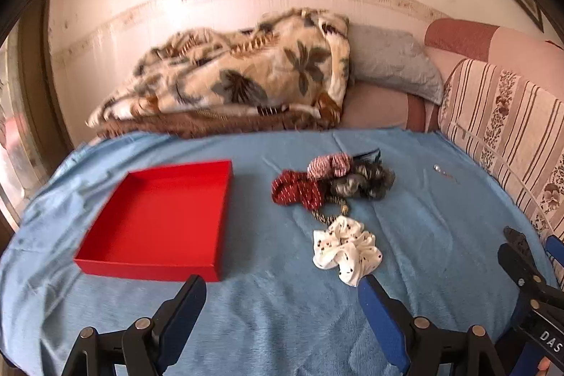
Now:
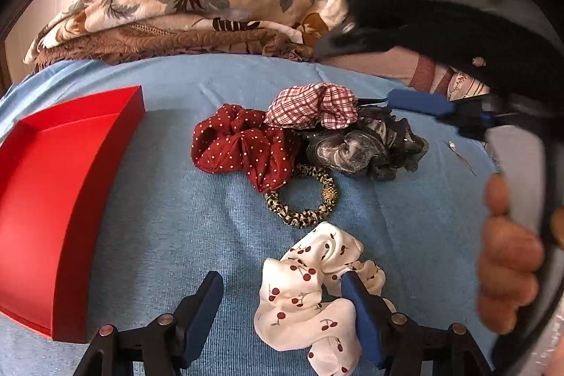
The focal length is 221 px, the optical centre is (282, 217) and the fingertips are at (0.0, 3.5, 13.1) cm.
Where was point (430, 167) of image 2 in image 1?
[414, 185]
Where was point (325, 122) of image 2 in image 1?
[335, 173]
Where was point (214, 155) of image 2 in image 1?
[285, 196]
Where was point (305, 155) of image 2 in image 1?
[330, 192]
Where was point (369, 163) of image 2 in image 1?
[358, 189]
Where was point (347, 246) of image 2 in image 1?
[351, 224]
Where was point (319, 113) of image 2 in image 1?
[332, 170]
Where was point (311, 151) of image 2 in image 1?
[332, 189]
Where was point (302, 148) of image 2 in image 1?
[328, 188]
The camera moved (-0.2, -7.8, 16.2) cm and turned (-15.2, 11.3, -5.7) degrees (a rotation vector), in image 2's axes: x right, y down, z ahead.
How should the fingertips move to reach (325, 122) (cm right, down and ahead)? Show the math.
Match in image 1: (335, 173)
Lens distortion: too large to triangulate
Estimated depth ≈ 14.8 cm
Right of the camera ≈ 3.1 cm
Down from the camera ≈ -6.9 cm
Offset = (right, down, depth) - fingertips = (3.1, -6.9, 14.8) - (0.0, 3.5, 13.1) = (3.1, -10.4, 1.7) cm
Between the fingers? no
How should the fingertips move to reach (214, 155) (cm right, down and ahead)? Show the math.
Match in image 1: (285, 196)
Lens distortion: too large to triangulate
Estimated depth ≈ 15.5 cm
Right of the camera ≈ -5.1 cm
Down from the camera ≈ -4.6 cm
Offset = (right, down, depth) - fingertips = (-5.1, -4.6, 15.5) - (0.0, 3.5, 13.1) = (-5.1, -8.1, 2.4) cm
Between the fingers? no
